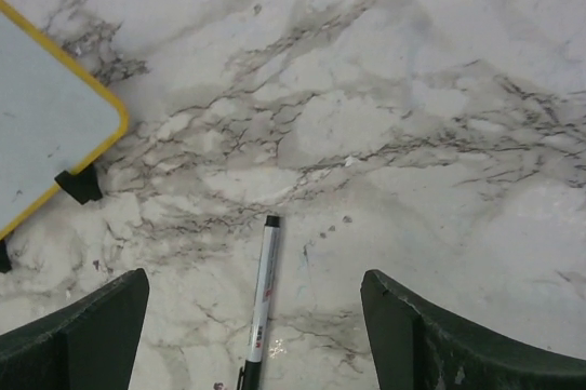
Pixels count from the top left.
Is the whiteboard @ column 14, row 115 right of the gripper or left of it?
left
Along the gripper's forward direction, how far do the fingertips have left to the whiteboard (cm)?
18.1
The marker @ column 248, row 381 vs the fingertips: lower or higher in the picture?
lower
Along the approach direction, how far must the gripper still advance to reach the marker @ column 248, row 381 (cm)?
2.3
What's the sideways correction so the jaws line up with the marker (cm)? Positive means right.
-0.8
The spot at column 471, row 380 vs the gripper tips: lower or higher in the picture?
lower
